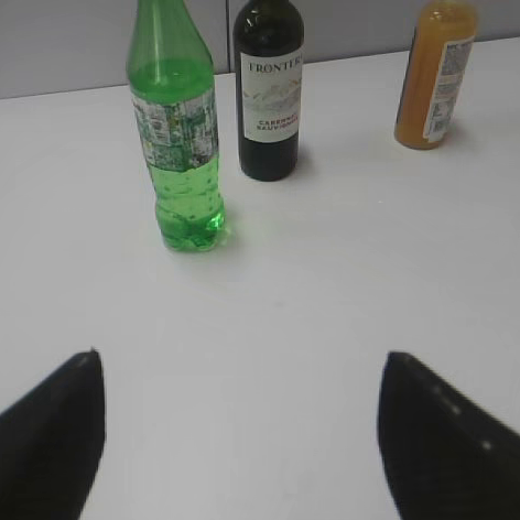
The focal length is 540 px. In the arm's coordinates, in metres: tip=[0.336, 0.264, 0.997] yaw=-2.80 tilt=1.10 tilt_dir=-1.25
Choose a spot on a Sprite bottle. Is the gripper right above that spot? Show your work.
Sprite bottle: at (177, 132)
Where the gripper would land: below the picture
Offset right in the picture ≈ -0.037 m
Offset up in the picture ≈ 0.270 m
Picture right, in the arm's axes = (cos(yaw), sin(yaw)) = (cos(-2.80), sin(-2.80)) = (-0.942, -0.335)
Picture up, in the arm's axes = (-sin(yaw), cos(yaw)) = (0.335, -0.942)
Move = offset right × picture right + offset up × picture up = -0.037 × (-0.942, -0.335) + 0.270 × (0.335, -0.942) = (0.125, -0.242) m
Goal = tip + move = (0.336, 0.264) + (0.125, -0.242) = (0.461, 0.022) m
Length of the move = √(0.125² + (-0.242)²) = 0.272 m
Lined up (within 0.02 m)? 0.272 ≥ 0.02, so no
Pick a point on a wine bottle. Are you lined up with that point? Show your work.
Wine bottle: at (268, 93)
Where the gripper would land: below the picture
Offset right in the picture ≈ 0.035 m
Offset up in the picture ≈ 0.365 m
Picture right, in the arm's axes = (cos(yaw), sin(yaw)) = (cos(-2.80), sin(-2.80)) = (-0.942, -0.335)
Picture up, in the arm's axes = (-sin(yaw), cos(yaw)) = (0.335, -0.942)
Move = offset right × picture right + offset up × picture up = 0.035 × (-0.942, -0.335) + 0.365 × (0.335, -0.942) = (0.089, -0.356) m
Goal = tip + move = (0.336, 0.264) + (0.089, -0.356) = (0.425, -0.092) m
Length of the move = √(0.089² + (-0.356)²) = 0.367 m
Lined up (within 0.02 m)? 0.367 ≥ 0.02, so no
